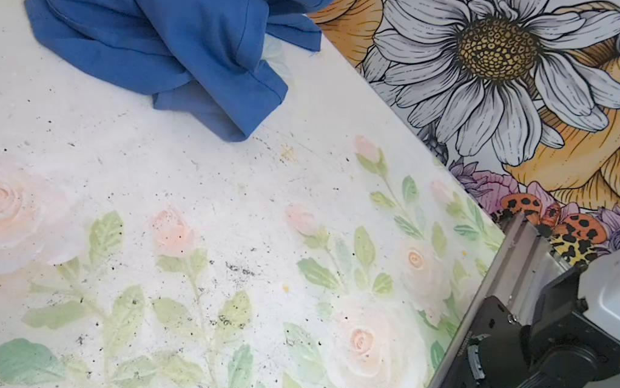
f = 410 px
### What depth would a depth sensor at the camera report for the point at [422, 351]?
0.485 m

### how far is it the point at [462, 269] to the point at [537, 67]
0.297 m

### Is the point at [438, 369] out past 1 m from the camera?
nope

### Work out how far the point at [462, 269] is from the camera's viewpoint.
0.601 m

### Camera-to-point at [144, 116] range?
0.429 m

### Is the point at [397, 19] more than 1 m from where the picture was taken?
nope

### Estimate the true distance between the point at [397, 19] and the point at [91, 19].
0.501 m

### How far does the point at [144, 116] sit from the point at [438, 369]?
0.419 m

